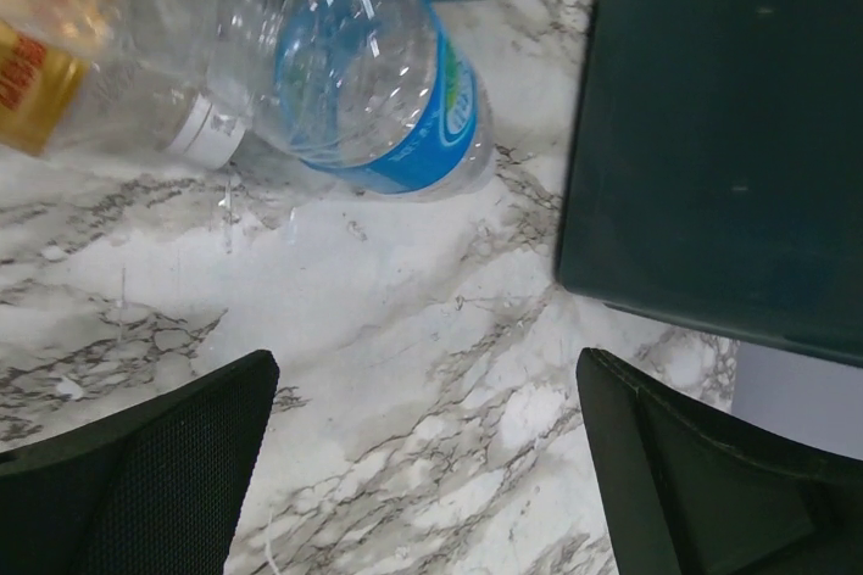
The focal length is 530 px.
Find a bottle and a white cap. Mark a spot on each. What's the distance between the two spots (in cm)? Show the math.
Bottle: at (340, 71), depth ≈ 15.4 cm
White cap: at (207, 140), depth ≈ 16.1 cm
Difference in the image plane ≈ 4.6 cm
Depth difference = 16.1 - 15.4 = 0.7 cm
Distance = sqrt(difference in the image plane^2 + depth difference^2) = sqrt(4.6^2 + 0.7^2) = 4.7 cm
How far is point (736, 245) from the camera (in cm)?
26.3
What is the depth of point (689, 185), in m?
0.28
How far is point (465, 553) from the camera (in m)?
0.34
